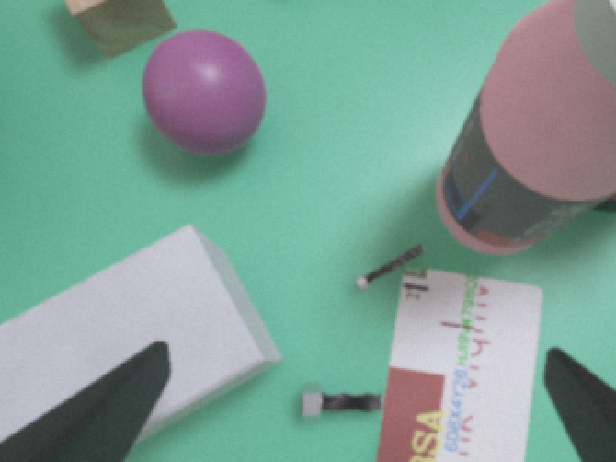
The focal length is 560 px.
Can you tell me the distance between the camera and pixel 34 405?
0.164 metres

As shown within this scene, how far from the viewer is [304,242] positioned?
0.218 metres

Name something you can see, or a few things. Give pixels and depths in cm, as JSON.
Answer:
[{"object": "ball", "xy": [203, 92], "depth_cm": 19.0}, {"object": "bolt", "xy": [387, 267], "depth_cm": 20.9}, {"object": "card", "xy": [458, 392], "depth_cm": 20.0}, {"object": "bottle", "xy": [604, 80], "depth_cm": 10.4}, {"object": "block", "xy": [105, 335], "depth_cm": 16.7}]

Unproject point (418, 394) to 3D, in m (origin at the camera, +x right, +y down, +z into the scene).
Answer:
(0.041, 0.061, 0.201)

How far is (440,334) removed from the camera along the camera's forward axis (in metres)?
0.205

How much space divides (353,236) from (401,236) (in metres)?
0.019

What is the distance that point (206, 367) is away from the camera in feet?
0.534

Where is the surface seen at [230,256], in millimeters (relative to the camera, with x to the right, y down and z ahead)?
(-29, 10, 219)

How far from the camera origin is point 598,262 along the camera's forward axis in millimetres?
207

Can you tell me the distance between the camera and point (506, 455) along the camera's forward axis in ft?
0.634

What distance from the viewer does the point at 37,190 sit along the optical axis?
0.755 feet

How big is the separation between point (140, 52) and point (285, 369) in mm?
139

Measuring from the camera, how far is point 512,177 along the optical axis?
140 millimetres
